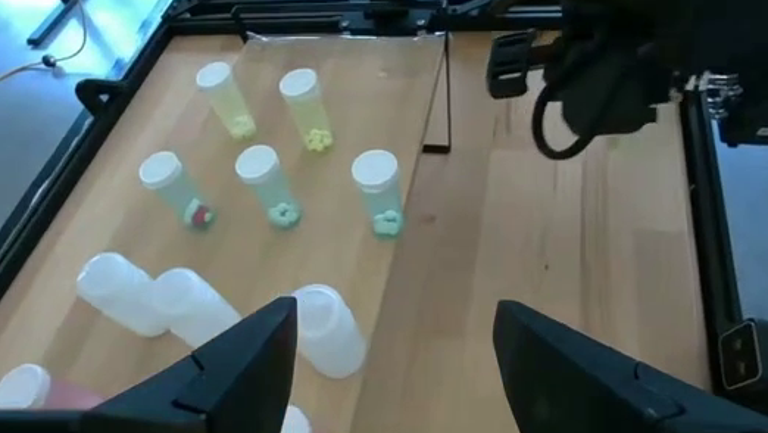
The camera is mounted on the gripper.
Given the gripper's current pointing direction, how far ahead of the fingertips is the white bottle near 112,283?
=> Approx. 14.7cm.
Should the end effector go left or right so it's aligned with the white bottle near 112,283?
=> Left.
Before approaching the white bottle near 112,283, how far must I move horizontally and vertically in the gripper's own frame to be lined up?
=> Left 14.8cm / down 5.9cm.
